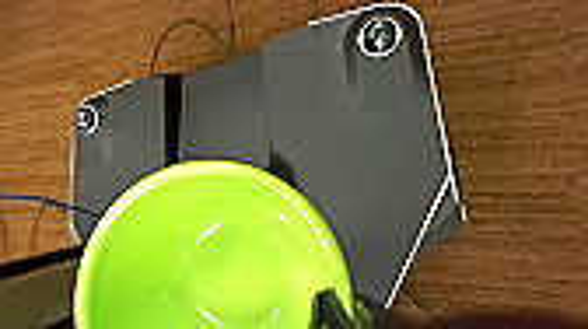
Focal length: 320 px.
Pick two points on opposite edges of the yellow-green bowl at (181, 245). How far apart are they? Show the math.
Actual size ≈ 11.0 cm
Opposite edges: (85, 245), (337, 245)
Apparent size = 337 − 85 = 252 px
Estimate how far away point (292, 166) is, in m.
0.44
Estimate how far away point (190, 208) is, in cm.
15.7
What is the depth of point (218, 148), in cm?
53.8
